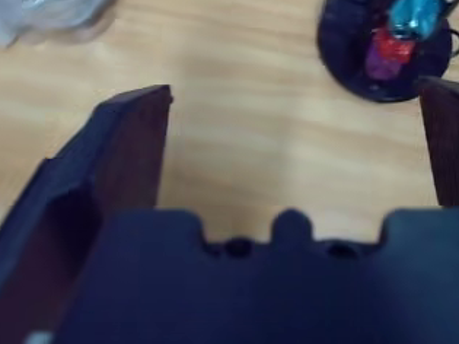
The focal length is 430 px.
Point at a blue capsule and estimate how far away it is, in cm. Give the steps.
Location: (418, 8)
Endpoints: (393, 3), (436, 24)
Size in the image = √((436 - 393)² + (24 - 3)²) = 48 px
Real size ≈ 2.8 cm
Depth = focal length × real size / size in the image = 430 × 2.8 / 48 = 25.1 cm
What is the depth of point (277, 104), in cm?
33.7
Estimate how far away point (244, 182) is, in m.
0.32
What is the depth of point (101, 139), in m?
0.10
